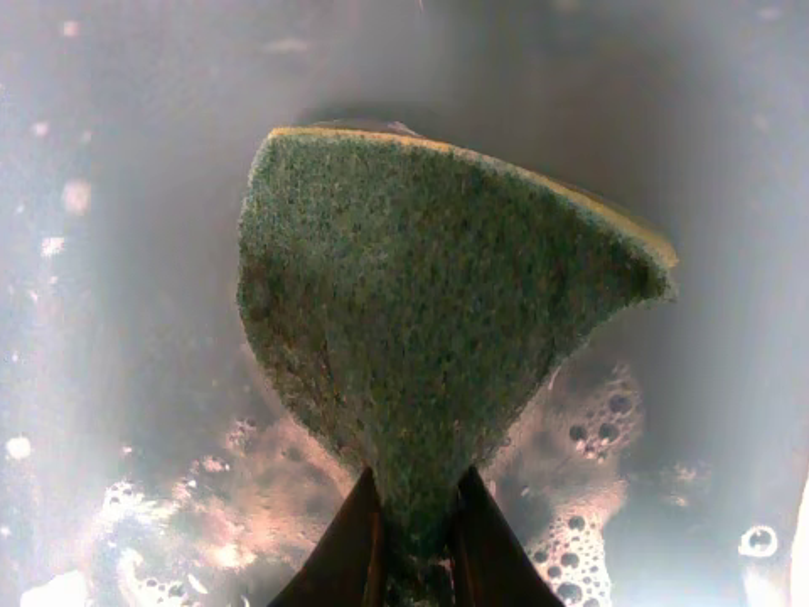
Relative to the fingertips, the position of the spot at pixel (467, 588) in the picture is lower.
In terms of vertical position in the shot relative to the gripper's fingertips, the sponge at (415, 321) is further up.
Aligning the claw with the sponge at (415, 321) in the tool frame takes 0cm right and 3cm up.
